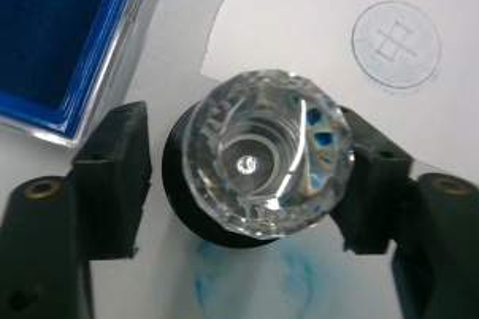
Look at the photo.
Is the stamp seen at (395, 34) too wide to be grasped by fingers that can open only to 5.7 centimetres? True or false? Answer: false
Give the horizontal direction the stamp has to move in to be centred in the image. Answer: left
